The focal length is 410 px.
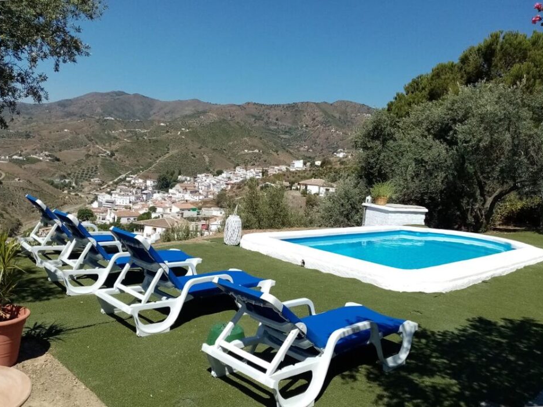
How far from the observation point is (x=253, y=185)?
1875 cm

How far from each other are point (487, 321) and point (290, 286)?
274cm

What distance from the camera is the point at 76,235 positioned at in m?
6.06

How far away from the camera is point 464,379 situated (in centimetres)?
364

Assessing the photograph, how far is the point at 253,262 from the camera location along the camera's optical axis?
7969mm

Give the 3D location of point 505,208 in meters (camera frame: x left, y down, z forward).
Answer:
(-9.94, 0.21, 17.41)

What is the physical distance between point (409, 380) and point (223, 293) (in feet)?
8.27

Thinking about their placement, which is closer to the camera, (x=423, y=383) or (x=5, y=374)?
(x=5, y=374)

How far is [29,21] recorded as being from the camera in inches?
342

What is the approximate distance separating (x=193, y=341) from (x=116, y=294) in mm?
1909

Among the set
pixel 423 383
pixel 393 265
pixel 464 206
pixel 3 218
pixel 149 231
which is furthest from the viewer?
pixel 149 231

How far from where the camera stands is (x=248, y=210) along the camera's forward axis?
18.3 meters

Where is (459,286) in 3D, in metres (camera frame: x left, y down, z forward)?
(-3.06, 1.36, 6.68)

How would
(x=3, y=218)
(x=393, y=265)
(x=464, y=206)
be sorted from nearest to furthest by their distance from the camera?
(x=393, y=265) → (x=464, y=206) → (x=3, y=218)

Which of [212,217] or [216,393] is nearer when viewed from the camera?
[216,393]

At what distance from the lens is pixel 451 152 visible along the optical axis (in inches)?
596

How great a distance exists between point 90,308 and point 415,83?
24149mm

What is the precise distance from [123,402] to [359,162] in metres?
18.2

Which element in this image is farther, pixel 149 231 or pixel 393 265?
pixel 149 231

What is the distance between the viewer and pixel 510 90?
1420 centimetres

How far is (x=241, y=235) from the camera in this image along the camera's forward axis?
1006cm

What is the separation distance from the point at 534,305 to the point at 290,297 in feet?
11.9

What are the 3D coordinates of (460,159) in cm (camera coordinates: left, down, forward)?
(-696, -161, 1502)
